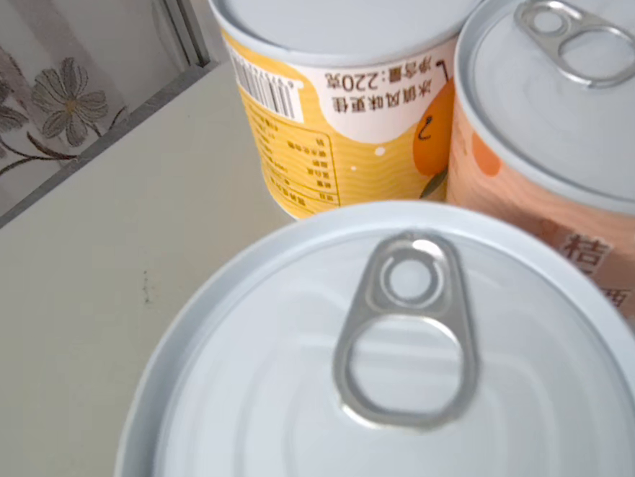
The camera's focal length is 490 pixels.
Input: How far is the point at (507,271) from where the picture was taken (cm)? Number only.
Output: 7.7
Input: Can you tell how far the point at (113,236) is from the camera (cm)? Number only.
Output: 17.8
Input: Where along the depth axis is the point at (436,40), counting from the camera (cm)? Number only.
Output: 11.4
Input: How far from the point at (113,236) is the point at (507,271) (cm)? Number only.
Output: 14.2
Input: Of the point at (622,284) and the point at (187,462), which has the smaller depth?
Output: point at (187,462)
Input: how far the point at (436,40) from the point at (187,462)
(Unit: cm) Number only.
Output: 9.6
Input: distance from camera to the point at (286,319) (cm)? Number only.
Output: 8.0
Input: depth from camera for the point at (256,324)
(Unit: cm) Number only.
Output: 8.1
